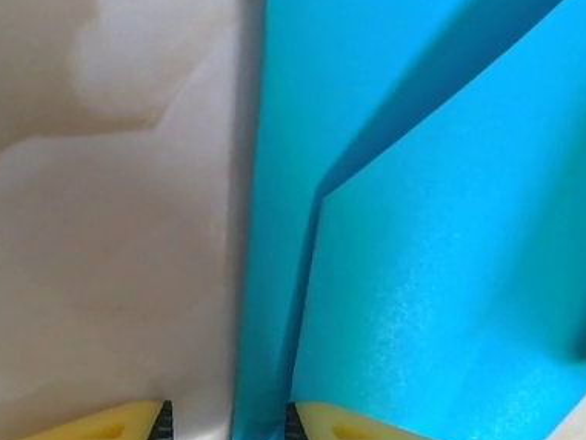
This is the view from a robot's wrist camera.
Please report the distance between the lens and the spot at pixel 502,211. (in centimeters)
It's about 10.7 centimeters away.
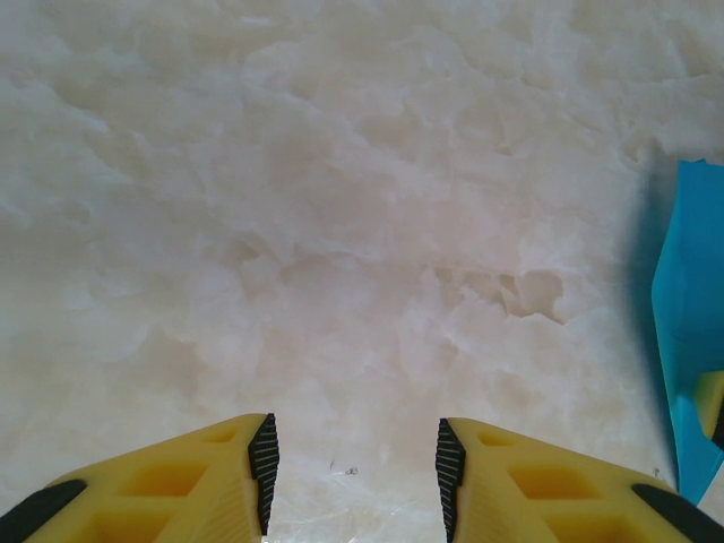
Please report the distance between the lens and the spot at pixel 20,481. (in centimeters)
It's about 16.7 centimeters away.
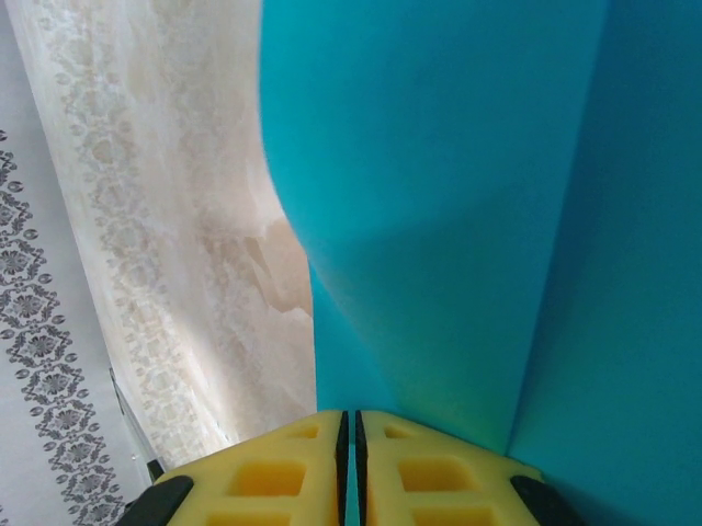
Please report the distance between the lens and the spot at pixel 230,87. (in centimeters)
It's about 10.9 centimeters away.
